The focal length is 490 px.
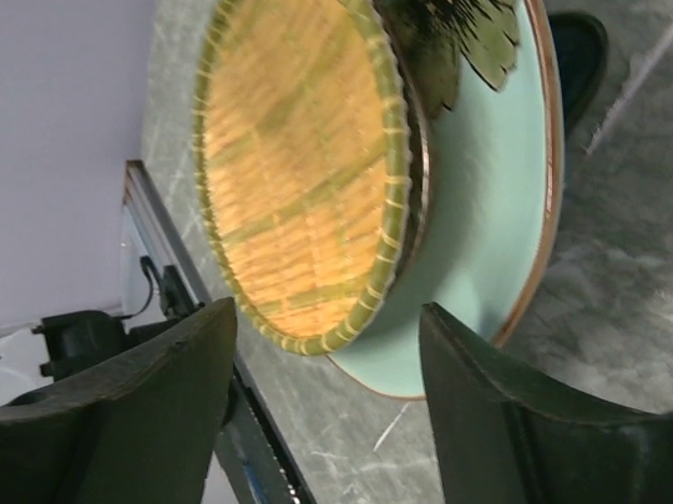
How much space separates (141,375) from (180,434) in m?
0.019

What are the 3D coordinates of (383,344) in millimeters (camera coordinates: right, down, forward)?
(19, 38, 205)

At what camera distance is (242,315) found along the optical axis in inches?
17.82

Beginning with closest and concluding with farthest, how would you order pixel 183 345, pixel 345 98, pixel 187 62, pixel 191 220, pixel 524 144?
pixel 183 345 < pixel 524 144 < pixel 345 98 < pixel 187 62 < pixel 191 220

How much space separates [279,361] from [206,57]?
0.796 ft

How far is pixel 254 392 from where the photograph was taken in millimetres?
471

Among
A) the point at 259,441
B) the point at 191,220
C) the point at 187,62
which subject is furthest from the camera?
the point at 191,220

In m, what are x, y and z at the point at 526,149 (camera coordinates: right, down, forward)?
(0.052, -0.028, 0.132)

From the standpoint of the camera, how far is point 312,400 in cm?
37.1

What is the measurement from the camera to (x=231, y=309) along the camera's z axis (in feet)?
0.460

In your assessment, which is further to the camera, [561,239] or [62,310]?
[62,310]

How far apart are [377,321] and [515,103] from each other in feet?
0.349

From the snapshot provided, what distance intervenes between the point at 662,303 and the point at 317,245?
0.136m

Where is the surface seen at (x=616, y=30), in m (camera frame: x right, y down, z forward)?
(0.097, -0.077, 0.167)

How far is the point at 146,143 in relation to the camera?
0.623 metres

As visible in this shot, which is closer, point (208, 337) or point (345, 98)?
point (208, 337)

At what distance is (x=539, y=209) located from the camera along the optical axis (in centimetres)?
12.8

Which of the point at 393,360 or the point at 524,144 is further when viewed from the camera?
the point at 393,360

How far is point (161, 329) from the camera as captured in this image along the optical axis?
1.706 ft

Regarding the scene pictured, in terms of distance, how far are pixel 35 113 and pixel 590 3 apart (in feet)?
2.035

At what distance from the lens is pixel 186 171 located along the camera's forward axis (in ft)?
1.711

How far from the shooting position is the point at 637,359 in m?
0.176

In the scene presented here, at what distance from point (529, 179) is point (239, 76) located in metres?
0.173
